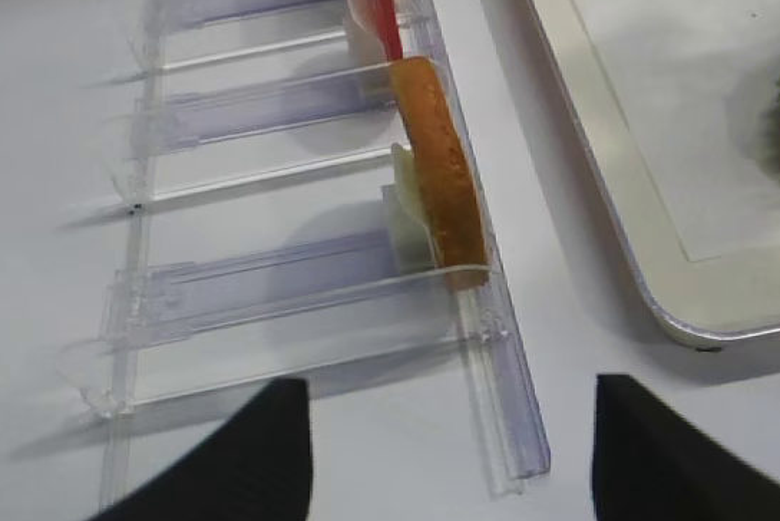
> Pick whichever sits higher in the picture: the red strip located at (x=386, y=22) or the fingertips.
The red strip located at (x=386, y=22) is higher in the picture.
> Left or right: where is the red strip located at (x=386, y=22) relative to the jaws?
Confirmed: left.
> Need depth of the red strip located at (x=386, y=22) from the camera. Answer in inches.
14.8 inches from the camera.
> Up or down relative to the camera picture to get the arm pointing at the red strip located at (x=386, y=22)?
Up, in the camera frame.
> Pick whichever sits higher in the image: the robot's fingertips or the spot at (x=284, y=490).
The robot's fingertips are higher in the image.
